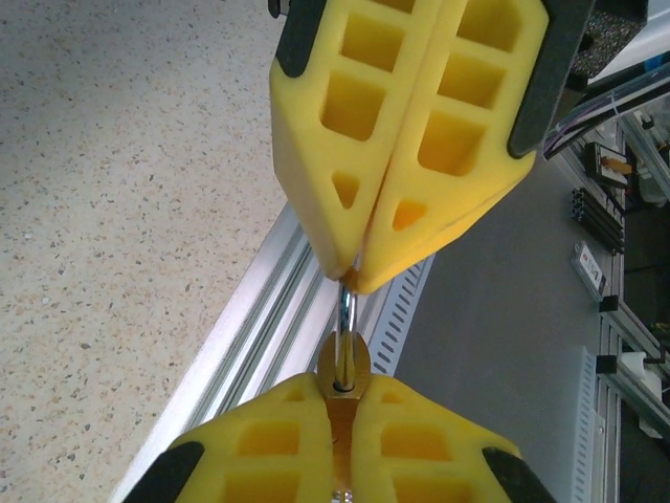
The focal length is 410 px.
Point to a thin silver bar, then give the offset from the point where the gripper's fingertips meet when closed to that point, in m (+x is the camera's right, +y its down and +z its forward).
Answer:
(348, 309), offset (0.001, -0.023, -0.012)

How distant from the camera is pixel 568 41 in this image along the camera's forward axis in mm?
74

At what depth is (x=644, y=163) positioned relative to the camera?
3.503ft

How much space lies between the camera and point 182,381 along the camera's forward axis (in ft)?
0.910

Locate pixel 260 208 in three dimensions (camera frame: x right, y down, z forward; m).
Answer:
(-0.063, -0.036, 0.345)

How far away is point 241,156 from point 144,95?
0.085 meters

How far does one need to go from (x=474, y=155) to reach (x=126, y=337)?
10.22 inches

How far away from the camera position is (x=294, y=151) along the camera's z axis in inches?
2.94

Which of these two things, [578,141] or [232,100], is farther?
[578,141]

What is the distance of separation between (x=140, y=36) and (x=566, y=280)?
2.111 feet

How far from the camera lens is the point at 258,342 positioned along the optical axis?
31.5 cm

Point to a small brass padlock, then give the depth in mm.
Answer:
[343, 362], 81 mm

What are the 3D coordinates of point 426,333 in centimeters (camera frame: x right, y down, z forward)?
(9.6, 8.6, 42.5)

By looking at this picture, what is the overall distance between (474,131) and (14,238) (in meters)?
0.276

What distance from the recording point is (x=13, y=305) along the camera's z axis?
9.24 inches

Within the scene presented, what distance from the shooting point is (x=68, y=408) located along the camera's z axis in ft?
0.782

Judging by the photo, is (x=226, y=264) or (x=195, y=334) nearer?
(x=195, y=334)

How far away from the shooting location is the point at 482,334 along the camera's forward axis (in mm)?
480

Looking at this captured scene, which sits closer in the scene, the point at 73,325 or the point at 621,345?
the point at 73,325
